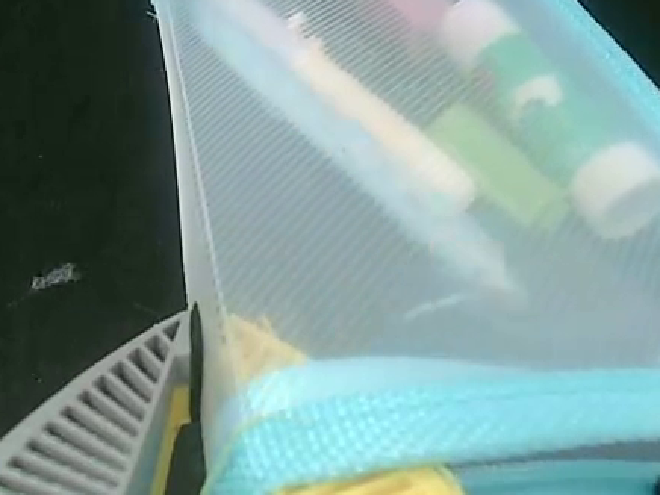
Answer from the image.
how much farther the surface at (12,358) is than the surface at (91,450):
15.4 cm.
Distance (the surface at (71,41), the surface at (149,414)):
17.9 cm.
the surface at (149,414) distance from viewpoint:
10.3 cm.
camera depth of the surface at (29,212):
24.3 cm.
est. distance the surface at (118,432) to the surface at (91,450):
0.5 cm.
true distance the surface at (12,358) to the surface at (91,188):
7.0 cm.
